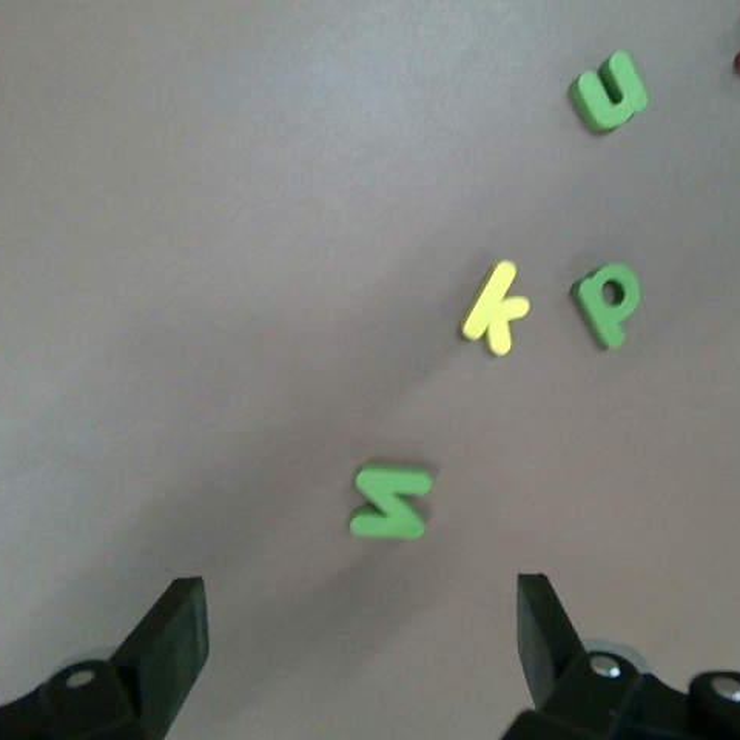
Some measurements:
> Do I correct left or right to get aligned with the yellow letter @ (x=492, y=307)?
The yellow letter @ (x=492, y=307)? right.
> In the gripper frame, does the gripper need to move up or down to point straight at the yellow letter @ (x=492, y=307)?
You'd move up.
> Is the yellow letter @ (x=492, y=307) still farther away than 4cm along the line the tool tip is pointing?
yes
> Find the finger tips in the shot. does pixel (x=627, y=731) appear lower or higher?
In the shot, pixel (x=627, y=731) appears lower than the finger tips.
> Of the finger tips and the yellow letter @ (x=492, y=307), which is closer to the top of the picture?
The yellow letter @ (x=492, y=307) is closer to the top edge than the finger tips.
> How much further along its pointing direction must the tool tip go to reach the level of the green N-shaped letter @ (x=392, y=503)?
Approximately 8.8cm.
